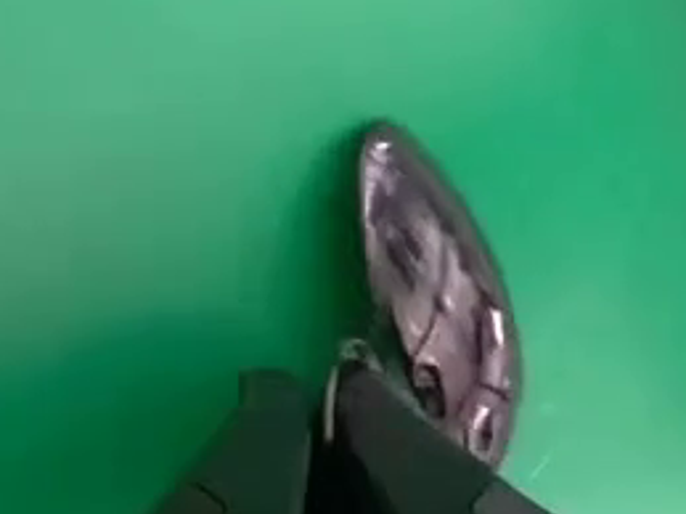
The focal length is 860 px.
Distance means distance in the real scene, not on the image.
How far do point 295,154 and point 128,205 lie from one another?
2.9 cm

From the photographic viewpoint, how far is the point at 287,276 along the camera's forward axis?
0.406ft

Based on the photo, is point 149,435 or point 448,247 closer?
point 149,435

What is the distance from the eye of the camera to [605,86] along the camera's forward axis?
0.180 metres

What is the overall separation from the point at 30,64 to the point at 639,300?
0.446 ft

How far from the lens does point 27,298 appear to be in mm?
98

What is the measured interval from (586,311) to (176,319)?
9.3cm

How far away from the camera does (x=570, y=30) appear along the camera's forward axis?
173mm

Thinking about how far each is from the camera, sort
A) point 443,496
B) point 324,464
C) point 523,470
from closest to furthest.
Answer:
1. point 443,496
2. point 324,464
3. point 523,470

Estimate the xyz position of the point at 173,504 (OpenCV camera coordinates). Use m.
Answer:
(-0.014, 0.020, 0.067)

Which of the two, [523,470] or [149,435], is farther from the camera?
[523,470]

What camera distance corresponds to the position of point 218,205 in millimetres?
116

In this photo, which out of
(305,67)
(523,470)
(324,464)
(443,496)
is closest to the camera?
(443,496)

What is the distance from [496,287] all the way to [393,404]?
0.157 ft

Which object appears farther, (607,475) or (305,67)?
(607,475)

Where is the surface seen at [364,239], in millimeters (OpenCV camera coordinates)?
(3, -2, 125)

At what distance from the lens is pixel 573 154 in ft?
0.563

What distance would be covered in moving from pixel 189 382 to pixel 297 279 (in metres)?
0.023

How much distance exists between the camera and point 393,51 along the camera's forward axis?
0.457ft

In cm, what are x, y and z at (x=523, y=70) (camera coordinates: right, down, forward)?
(3.2, -3.4, 16.2)

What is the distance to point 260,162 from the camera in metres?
0.121

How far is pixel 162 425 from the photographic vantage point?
0.360 feet
